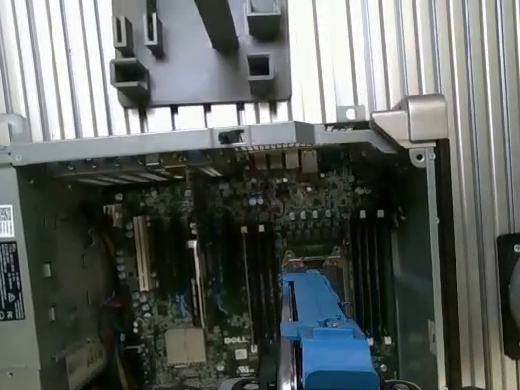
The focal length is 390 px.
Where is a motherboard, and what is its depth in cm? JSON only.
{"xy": [205, 240], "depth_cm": 41.4}
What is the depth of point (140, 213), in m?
0.452
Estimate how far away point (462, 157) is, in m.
0.471
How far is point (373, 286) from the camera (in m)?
0.458
